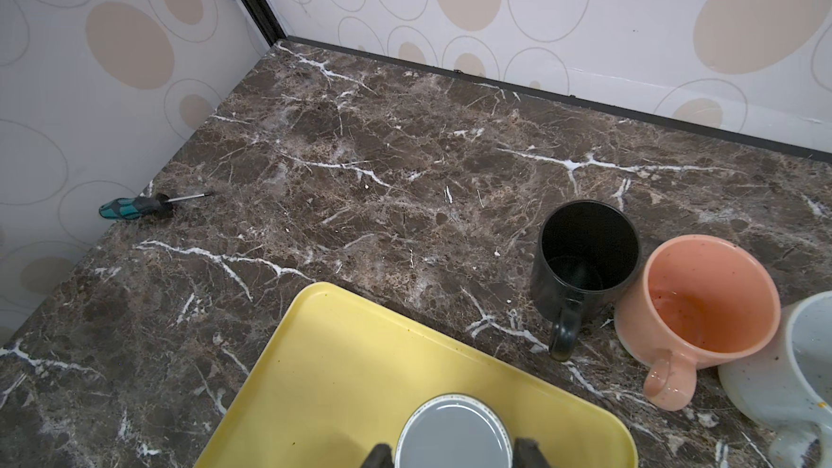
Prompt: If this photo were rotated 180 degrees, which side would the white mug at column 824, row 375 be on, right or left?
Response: left

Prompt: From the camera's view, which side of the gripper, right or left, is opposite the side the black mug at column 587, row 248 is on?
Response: left

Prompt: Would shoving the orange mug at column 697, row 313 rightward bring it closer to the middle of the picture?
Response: no

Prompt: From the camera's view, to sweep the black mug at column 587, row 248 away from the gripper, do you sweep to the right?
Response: yes

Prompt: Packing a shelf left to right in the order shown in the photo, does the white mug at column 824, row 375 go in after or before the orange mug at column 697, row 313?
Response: after

